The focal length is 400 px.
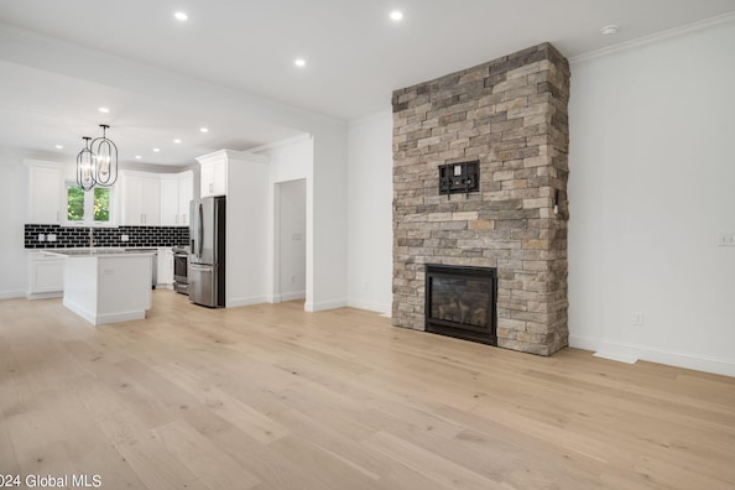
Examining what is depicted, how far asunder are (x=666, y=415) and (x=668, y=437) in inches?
13.6

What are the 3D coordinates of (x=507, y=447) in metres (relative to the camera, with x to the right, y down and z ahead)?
(0.76, 1.10, 2.17)

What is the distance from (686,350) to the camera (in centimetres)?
345

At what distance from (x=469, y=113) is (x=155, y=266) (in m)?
7.43

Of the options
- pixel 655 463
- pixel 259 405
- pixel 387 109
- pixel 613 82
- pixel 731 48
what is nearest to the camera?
pixel 655 463

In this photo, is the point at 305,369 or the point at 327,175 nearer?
the point at 305,369

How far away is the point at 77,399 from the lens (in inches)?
110

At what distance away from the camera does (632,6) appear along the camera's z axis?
10.3 ft

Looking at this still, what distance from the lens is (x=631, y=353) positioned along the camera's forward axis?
370cm

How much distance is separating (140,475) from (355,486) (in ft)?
3.35

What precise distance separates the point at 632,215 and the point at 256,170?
5.37m

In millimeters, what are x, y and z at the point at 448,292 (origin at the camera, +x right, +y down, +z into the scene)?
(929, 543, 4556)

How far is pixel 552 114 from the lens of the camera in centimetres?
379

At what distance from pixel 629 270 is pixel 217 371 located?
151 inches

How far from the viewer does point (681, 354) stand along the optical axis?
11.4 ft

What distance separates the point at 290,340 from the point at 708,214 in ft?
13.3

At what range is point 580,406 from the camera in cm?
268

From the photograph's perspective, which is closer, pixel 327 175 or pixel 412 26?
pixel 412 26

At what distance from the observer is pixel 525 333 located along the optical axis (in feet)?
12.7

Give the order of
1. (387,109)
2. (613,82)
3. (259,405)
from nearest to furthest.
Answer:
(259,405), (613,82), (387,109)

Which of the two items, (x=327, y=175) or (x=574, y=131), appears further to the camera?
(x=327, y=175)

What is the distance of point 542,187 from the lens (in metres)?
3.75

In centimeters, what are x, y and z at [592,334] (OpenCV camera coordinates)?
(224, 89, 395)
